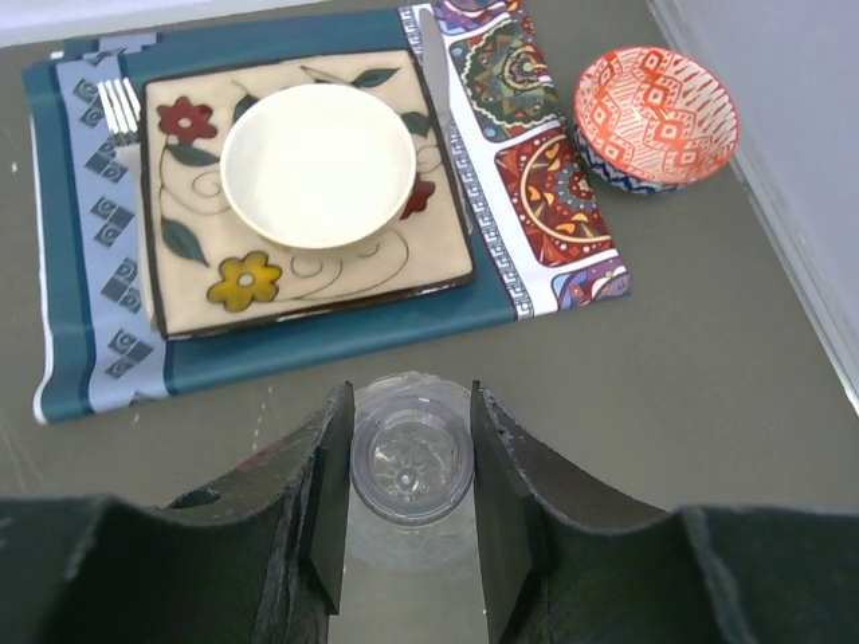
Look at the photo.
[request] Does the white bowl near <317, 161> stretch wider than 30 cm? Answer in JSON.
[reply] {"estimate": false}
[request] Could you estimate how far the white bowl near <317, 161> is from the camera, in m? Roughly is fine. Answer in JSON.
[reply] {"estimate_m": 0.34}
